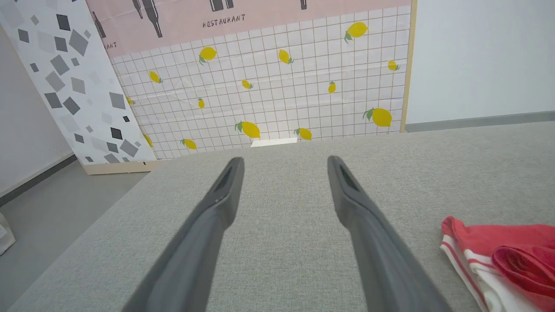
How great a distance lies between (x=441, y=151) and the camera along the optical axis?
353 millimetres

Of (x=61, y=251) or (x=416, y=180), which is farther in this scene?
(x=61, y=251)

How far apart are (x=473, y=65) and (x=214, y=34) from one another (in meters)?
1.174

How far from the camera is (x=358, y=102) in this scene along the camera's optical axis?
91.0 centimetres

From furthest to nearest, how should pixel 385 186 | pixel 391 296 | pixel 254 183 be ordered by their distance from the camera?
pixel 254 183, pixel 385 186, pixel 391 296

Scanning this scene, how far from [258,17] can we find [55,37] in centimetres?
95.7

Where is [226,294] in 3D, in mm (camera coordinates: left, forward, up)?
(48, 207, -144)

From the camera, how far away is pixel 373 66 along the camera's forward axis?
2.736 ft

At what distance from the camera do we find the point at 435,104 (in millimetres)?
1048

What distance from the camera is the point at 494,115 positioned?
103.4 cm

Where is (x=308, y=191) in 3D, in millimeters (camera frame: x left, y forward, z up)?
(-51, 316, -64)

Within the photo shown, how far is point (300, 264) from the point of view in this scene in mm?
220

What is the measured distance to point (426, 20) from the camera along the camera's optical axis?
886 millimetres

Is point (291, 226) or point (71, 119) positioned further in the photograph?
point (71, 119)

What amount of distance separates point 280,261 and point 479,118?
1.369 m

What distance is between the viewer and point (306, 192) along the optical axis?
0.317 metres

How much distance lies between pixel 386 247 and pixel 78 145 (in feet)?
5.594
